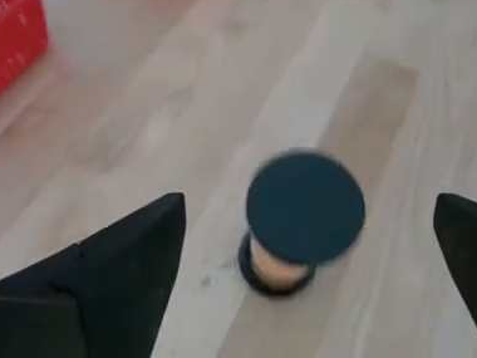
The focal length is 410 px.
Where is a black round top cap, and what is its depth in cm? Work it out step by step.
Pixel: (306, 207)
Endpoints: (262, 166), (346, 249)
Size in the image = sqrt((346 - 262)^2 + (249 - 166)^2) = 118 px
True size ≈ 4.4 cm
Distance = focal length * true size / size in the image = 410 * 4.4 / 118 = 15.3 cm
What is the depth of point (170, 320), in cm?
21.9
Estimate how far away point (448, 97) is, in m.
0.312
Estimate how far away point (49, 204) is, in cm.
24.3
